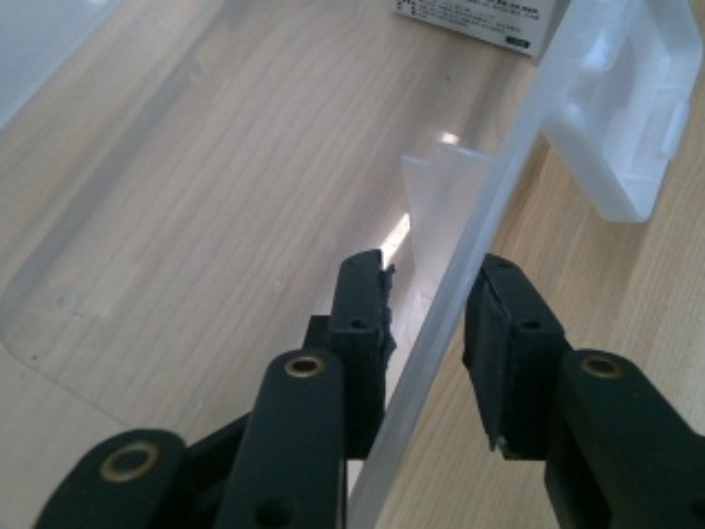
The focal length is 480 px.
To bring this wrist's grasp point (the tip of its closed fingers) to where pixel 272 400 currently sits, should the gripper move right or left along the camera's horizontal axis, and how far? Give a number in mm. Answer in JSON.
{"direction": "left", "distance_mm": 26}

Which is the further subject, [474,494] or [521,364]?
[474,494]

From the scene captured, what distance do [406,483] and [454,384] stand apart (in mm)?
37

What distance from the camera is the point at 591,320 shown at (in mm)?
170

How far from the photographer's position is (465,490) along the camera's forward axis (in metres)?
0.16

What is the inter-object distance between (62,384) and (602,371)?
7.78 inches

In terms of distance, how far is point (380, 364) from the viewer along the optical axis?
77mm

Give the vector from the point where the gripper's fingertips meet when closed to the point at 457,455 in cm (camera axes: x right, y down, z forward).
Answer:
(2.0, 5.8, 4.8)

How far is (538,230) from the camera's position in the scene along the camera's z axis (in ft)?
0.61

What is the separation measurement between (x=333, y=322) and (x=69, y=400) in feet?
0.52

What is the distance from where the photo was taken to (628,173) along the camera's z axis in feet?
0.41

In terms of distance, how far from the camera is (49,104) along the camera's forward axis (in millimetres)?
248

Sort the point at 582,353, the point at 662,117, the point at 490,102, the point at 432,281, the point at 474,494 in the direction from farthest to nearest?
1. the point at 490,102
2. the point at 432,281
3. the point at 474,494
4. the point at 662,117
5. the point at 582,353

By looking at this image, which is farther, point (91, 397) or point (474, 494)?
point (91, 397)

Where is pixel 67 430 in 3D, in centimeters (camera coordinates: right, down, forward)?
(-10.8, 6.3, 18.6)

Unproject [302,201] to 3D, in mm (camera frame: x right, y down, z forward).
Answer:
(-21, -27, 207)

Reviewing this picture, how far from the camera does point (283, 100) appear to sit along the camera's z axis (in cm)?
22.7

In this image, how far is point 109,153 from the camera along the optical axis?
231mm

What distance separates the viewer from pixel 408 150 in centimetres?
20.7

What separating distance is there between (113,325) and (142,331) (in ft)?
0.04

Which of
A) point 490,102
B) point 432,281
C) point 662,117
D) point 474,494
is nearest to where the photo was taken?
point 662,117

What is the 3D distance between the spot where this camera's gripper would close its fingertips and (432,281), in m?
0.07

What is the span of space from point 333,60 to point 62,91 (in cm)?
14.0

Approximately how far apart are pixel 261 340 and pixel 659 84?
15.9 centimetres

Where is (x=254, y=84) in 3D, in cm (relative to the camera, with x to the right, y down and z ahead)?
(-4.7, -8.7, 23.3)

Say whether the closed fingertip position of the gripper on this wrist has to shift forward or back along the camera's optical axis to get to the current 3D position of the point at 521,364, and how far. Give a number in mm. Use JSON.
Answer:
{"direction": "back", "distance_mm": 40}

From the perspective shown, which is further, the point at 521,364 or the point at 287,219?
the point at 287,219
